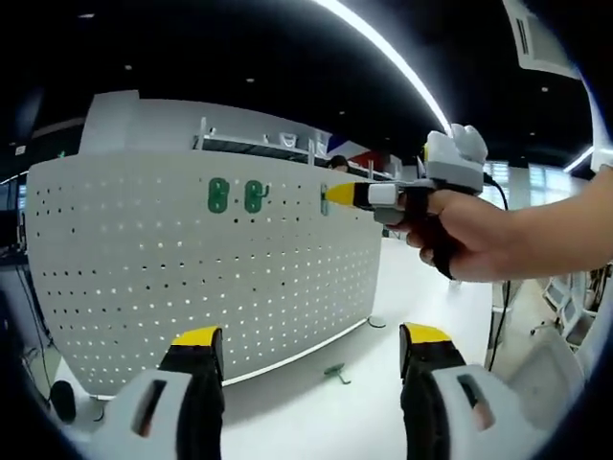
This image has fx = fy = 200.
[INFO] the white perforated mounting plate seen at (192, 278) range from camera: 22.5 centimeters.
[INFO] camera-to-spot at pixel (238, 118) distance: 249.7 centimeters.
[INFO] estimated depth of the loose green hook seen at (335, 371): 32.3 centimeters.
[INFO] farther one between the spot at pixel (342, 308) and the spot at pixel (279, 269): The spot at pixel (342, 308).
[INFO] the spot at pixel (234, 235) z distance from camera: 25.8 centimeters.
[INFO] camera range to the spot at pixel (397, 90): 221.3 centimeters.
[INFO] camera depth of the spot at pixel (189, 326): 22.4 centimeters.
